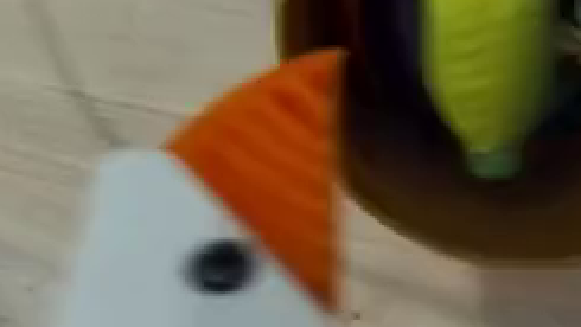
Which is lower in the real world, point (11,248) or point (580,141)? point (11,248)
